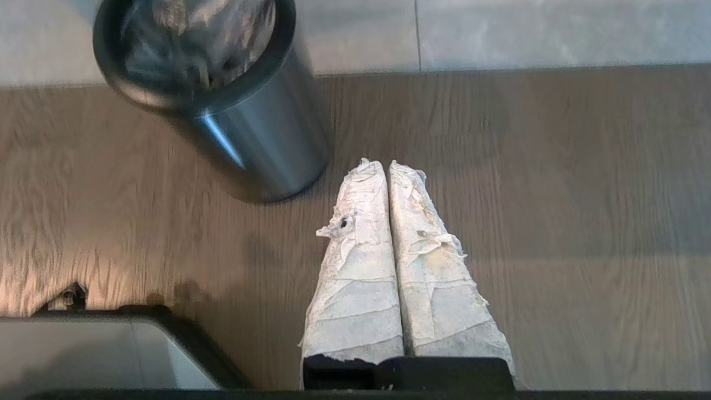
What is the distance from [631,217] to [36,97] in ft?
3.695

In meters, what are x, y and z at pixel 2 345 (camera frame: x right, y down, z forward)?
(-0.361, 0.149, 0.386)

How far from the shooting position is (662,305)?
64.3 cm

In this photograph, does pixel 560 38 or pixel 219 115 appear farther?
pixel 560 38

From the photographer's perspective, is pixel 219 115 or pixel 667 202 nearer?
pixel 219 115

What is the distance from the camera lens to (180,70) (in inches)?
16.91

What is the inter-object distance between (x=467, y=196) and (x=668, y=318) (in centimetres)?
38.5

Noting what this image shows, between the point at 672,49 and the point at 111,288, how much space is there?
44.33 inches

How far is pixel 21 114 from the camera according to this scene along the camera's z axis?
0.719m

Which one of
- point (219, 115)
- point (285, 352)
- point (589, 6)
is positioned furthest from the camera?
point (589, 6)

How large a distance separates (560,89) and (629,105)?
0.424 ft

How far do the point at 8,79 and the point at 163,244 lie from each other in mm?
478

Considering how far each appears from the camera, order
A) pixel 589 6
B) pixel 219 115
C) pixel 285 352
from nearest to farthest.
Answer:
pixel 219 115 → pixel 285 352 → pixel 589 6

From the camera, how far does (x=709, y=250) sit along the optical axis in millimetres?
664

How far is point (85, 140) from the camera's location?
706 millimetres

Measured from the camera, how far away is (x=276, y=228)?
66.3 cm

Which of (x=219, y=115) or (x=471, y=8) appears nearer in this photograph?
(x=219, y=115)

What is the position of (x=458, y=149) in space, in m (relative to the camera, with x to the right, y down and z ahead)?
(0.185, -0.092, 0.693)

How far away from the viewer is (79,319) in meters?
0.392

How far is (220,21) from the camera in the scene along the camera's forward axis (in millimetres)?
424

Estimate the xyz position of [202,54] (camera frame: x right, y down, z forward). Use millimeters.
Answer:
(-175, -167, 435)

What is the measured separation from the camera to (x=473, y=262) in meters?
0.648

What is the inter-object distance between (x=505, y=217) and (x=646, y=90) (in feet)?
1.243
